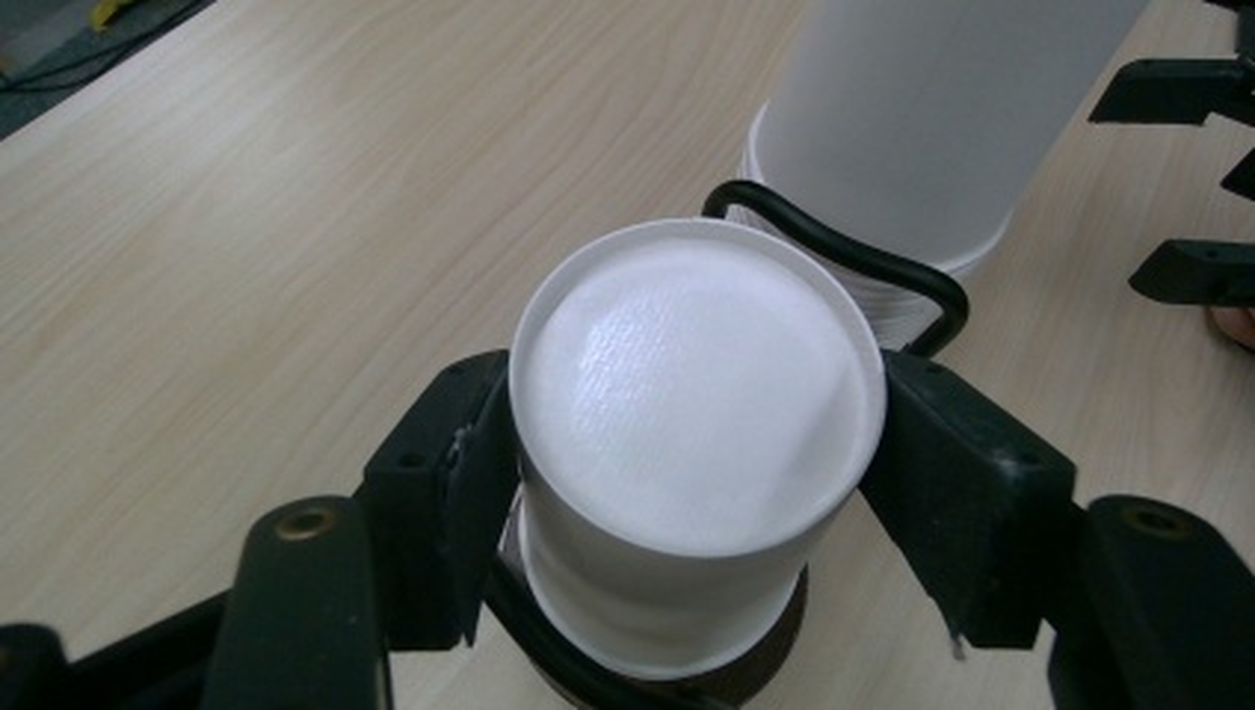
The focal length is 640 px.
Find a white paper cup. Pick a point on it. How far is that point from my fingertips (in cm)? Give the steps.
Where the fingertips would meet: pixel (683, 398), depth ≈ 11.4 cm
White paper cup: pixel (700, 377), depth ≈ 8.9 cm
Forward = object depth - fingertip depth = 8.9 - 11.4 = -2.5 cm
Right of the fingertips ≈ 0.0 cm
Down from the fingertips ≈ -0.5 cm
Distance = sqrt(forward^2 + right^2 + down^2) = sqrt((-2.5)^2 + 0.0^2 + (-0.5)^2) = 2.5 cm
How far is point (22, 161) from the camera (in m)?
0.308
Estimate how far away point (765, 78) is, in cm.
35.2
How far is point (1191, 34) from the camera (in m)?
0.375
